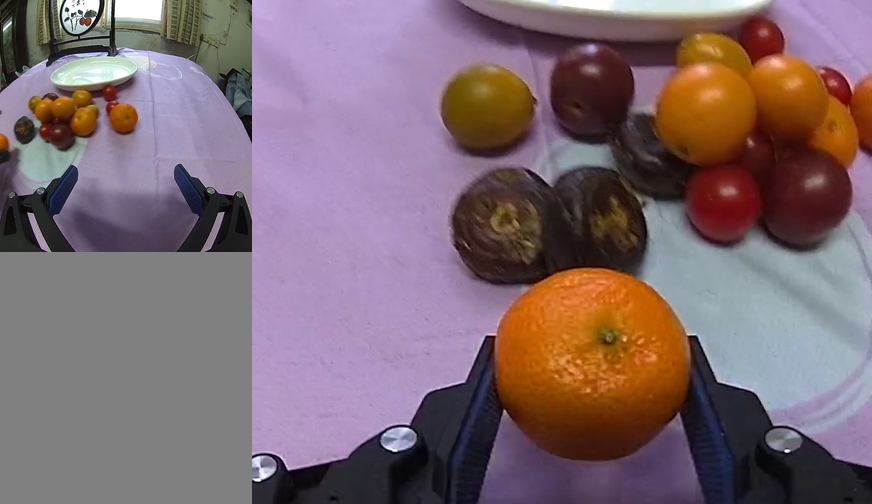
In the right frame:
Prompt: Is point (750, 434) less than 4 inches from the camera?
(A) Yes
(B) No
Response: A

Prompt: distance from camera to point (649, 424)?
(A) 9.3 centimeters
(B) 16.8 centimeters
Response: A

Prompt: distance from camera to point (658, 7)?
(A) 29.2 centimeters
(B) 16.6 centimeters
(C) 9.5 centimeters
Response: A

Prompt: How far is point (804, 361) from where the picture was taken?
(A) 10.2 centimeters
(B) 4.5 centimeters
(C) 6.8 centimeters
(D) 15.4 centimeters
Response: D

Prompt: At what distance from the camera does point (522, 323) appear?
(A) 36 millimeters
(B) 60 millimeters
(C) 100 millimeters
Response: C

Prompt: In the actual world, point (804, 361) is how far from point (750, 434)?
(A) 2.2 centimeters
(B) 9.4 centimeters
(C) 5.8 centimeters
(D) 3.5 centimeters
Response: B

